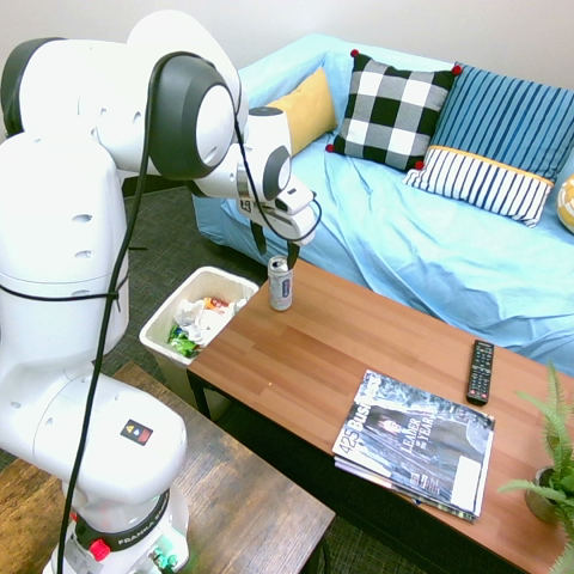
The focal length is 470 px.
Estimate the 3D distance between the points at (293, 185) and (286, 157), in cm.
11.2
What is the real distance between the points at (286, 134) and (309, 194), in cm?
12.3
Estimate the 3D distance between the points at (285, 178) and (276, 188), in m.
0.03
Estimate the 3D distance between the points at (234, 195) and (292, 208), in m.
0.12
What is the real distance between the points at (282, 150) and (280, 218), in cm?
17.0
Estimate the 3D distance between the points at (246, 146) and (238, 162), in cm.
3.7
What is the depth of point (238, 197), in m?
0.82
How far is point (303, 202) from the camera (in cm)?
89.2
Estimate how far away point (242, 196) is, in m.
0.81
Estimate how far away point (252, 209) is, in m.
1.00
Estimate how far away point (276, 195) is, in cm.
81.1
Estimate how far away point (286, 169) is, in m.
0.81
